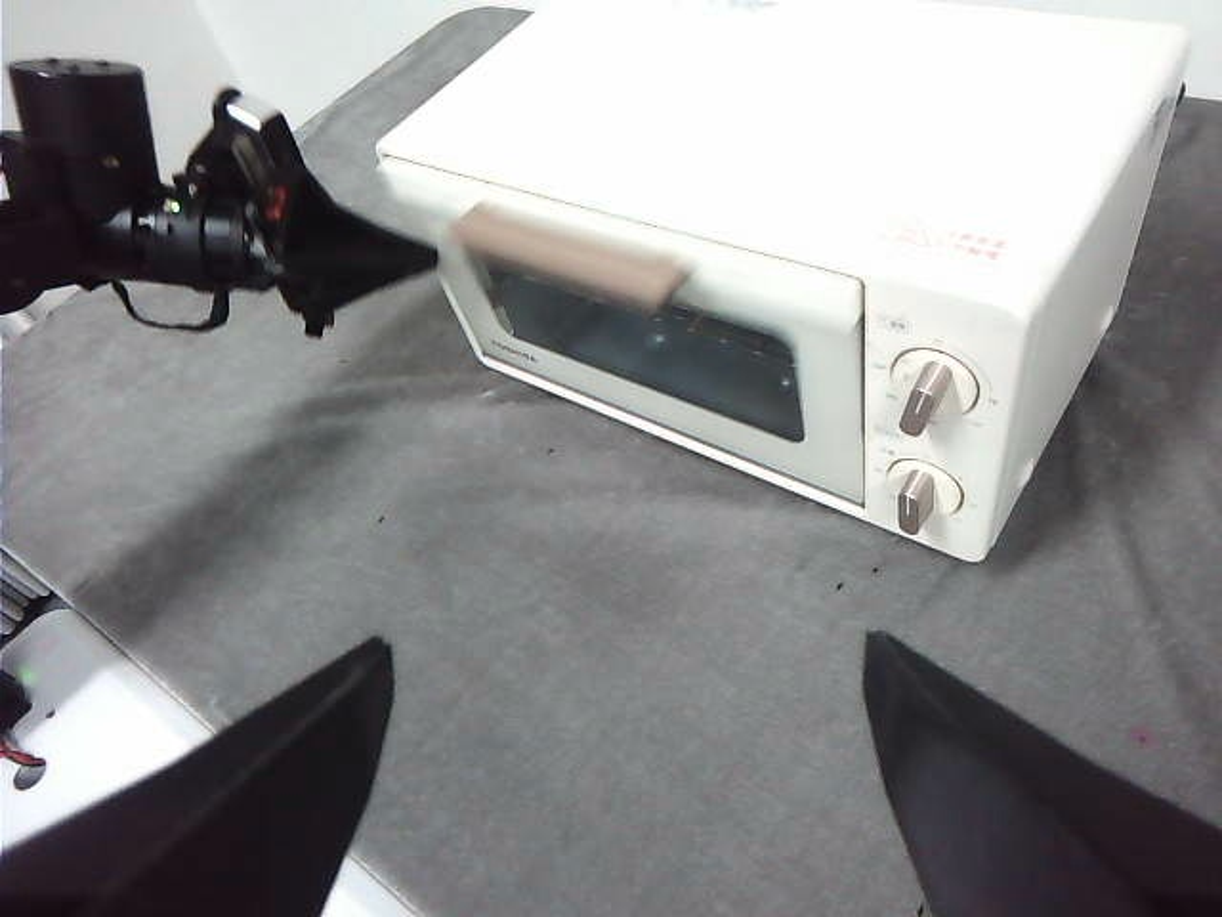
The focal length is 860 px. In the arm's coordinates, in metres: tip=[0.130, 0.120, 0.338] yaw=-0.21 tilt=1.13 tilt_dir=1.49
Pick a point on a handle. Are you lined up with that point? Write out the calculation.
Handle: pixel (568, 256)
Spot straight below the gripper: below the picture
Gap right in the picture ≈ -0.063 m
Gap up in the picture ≈ 0.291 m
Picture right, in the arm's axes = (cos(yaw), sin(yaw)) = (cos(-0.21), sin(-0.21)) = (0.978, -0.208)
Picture up, in the arm's axes = (-sin(yaw), cos(yaw)) = (0.208, 0.978)
Move = gap right · picture right + gap up · picture up = -0.063 · (0.978, -0.208) + 0.291 · (0.208, 0.978) = (-0.001, 0.298) m
New position = tip + move = (0.130, 0.120) + (-0.001, 0.298) = (0.129, 0.418) m
Distance to move = √((-0.001)² + 0.298²) = 0.298 m
Lined up (within 0.02 m)? 0.298 ≥ 0.02, so no
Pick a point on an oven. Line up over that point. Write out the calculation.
Oven: pixel (800, 132)
Spot straight below the gripper: below the picture
Gap right in the picture ≈ 0.054 m
Gap up in the picture ≈ 0.326 m
Picture right, in the arm's axes = (cos(yaw), sin(yaw)) = (cos(-0.21), sin(-0.21)) = (0.978, -0.208)
Picture up, in the arm's axes = (-sin(yaw), cos(yaw)) = (0.208, 0.978)
Move = gap right · picture right + gap up · picture up = 0.054 · (0.978, -0.208) + 0.326 · (0.208, 0.978) = (0.121, 0.308) m
New position = tip + move = (0.130, 0.120) + (0.121, 0.308) = (0.251, 0.428) m
Distance to move = √(0.121² + 0.308²) = 0.331 m
Lined up before moving (within 0.02 m)? 0.331 ≥ 0.02, so no
